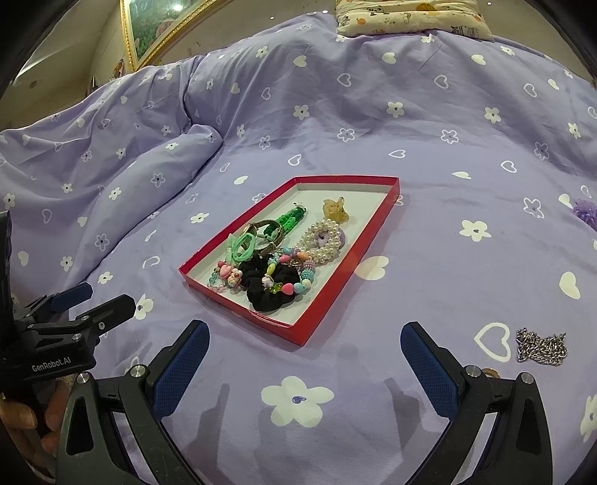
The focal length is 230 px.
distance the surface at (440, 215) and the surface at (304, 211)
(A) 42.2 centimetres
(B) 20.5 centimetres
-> B
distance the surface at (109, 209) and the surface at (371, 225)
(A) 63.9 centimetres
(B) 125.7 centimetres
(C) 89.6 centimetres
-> A
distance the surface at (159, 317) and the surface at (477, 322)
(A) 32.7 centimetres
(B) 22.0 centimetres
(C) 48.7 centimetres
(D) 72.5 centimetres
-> A
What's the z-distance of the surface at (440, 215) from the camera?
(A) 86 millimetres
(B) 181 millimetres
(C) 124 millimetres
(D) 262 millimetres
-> D
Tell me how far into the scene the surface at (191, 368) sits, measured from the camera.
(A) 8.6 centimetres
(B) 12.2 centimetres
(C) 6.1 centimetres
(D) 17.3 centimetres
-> A
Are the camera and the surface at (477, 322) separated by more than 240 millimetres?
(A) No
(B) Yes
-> A
